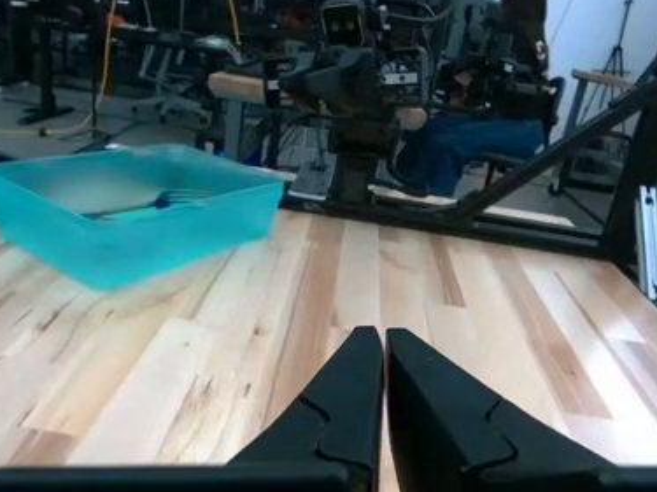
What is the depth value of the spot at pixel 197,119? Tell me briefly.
Around 499.6 centimetres.
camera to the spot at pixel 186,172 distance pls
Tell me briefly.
Somewhere near 73.1 centimetres.
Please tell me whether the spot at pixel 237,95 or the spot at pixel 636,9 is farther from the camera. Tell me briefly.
Farther: the spot at pixel 636,9
